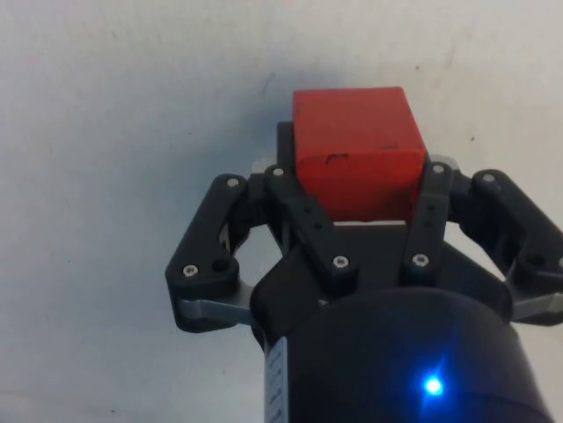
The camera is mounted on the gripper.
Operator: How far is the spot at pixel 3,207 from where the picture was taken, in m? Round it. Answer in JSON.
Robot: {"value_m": 0.35}
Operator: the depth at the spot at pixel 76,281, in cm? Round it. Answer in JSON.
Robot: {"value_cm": 40}
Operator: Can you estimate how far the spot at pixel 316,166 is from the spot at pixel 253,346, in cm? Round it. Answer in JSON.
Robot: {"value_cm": 31}
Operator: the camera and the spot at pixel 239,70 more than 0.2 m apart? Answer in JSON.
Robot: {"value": true}
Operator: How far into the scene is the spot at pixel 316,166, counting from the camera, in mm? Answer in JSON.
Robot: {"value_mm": 187}
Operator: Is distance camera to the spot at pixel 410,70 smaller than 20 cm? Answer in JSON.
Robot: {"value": false}
